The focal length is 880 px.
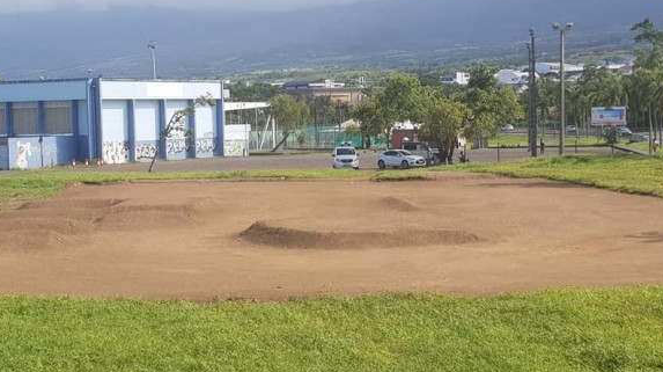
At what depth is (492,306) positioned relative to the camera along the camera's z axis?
34.7 feet

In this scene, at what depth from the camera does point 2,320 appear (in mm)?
10500

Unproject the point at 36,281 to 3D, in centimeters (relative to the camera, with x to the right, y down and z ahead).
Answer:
(-487, 156, 1451)

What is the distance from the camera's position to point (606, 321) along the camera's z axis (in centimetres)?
972

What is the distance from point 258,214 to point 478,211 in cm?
585

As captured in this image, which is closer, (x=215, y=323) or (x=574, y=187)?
(x=215, y=323)

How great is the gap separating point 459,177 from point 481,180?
938 millimetres

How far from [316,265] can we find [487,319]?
5639mm

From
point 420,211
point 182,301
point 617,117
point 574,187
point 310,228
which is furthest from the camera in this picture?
point 617,117

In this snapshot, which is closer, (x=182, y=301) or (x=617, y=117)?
(x=182, y=301)

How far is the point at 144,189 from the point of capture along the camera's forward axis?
1222 inches

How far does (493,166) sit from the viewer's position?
39466 mm

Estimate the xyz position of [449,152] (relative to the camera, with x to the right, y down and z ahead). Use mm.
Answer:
(7573, -2153, 56105)

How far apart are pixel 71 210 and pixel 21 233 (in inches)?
199

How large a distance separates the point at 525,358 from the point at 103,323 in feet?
15.9

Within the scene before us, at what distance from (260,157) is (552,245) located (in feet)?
202

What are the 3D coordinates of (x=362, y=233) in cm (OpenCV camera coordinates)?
(64, 97, 1792)

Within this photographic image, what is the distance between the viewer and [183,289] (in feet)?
43.0

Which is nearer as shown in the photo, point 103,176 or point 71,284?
point 71,284

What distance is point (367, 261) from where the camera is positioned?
15633 millimetres

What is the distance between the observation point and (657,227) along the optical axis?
19.1 m

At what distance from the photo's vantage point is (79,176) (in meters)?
34.5

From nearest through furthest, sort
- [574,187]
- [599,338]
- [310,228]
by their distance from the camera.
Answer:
[599,338], [310,228], [574,187]
